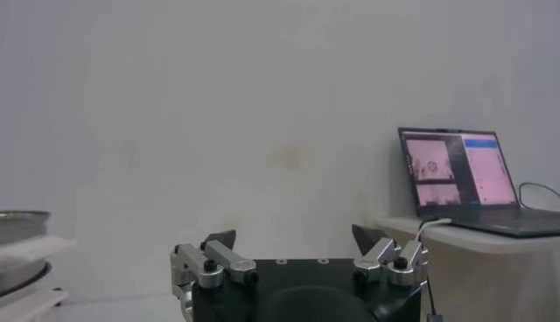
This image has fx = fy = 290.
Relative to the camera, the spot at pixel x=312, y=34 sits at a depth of 81 centimetres.
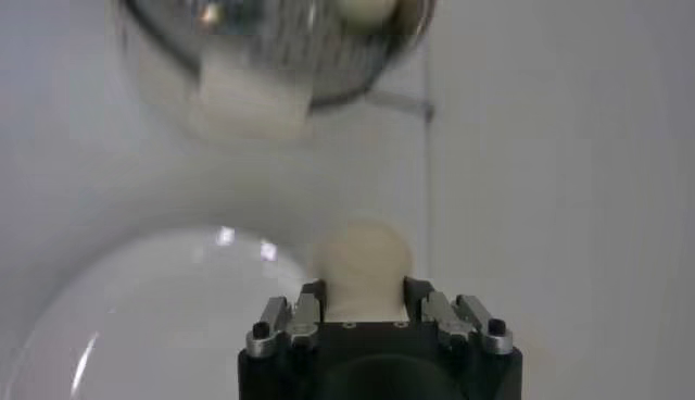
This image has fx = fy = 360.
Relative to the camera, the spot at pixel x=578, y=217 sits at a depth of 41 centimetres.
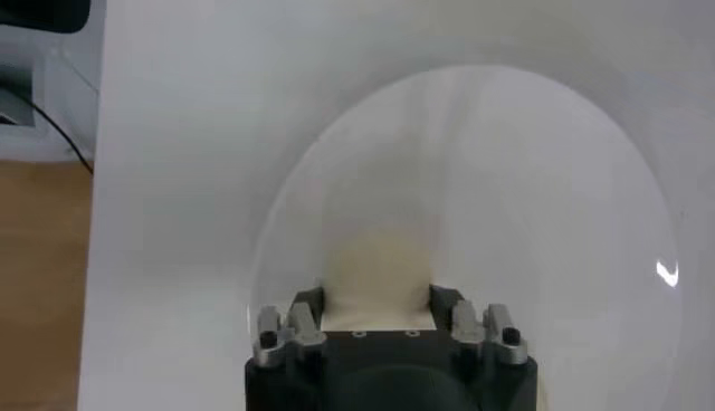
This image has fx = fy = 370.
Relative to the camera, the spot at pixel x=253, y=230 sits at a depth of 23 centimetres.
